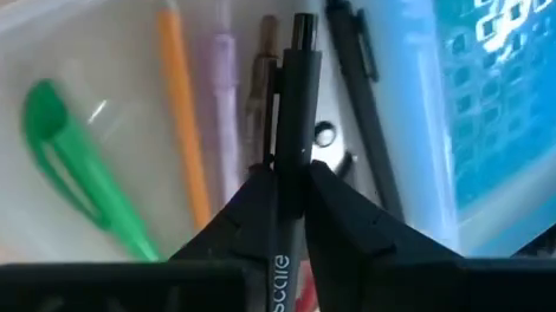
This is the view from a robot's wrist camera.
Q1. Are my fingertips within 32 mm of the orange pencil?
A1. no

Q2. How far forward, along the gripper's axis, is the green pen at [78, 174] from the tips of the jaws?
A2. The green pen at [78, 174] is 11 mm ahead.

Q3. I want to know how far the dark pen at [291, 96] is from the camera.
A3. About 97 mm.

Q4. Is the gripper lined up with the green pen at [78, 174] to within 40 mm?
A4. no

